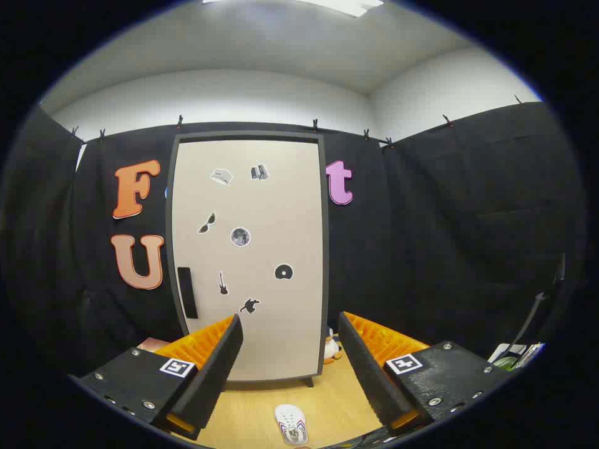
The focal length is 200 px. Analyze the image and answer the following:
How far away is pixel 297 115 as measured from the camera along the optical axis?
154.1 centimetres

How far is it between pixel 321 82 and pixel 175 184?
2.18 metres

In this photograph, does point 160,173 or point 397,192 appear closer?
point 160,173

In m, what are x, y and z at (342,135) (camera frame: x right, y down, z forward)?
(0.284, -0.666, 1.191)

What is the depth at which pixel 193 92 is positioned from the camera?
48.67 inches

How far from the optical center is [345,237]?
1122mm

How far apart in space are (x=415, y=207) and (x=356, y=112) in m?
1.39

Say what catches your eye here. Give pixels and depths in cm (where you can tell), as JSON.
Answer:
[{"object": "dark vertical handle", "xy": [188, 292], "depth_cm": 37.5}, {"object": "shoe cabinet", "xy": [248, 255], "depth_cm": 43.1}, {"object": "light wooden floor", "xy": [254, 415]}, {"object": "white wall", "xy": [236, 94], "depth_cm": 137.9}]

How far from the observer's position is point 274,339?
1.430ft

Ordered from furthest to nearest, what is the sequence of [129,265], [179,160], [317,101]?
[317,101] > [129,265] > [179,160]

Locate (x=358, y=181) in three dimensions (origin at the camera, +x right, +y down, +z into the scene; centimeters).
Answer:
(35.5, -30.0, 117.3)

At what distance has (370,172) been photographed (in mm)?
1200

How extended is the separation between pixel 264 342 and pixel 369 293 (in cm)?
89.6

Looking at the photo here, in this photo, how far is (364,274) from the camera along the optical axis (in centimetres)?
114.3

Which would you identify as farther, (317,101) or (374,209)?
(317,101)

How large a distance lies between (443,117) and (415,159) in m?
0.69

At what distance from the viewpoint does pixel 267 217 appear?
44.8 centimetres

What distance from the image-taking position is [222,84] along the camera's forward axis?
133.6 centimetres
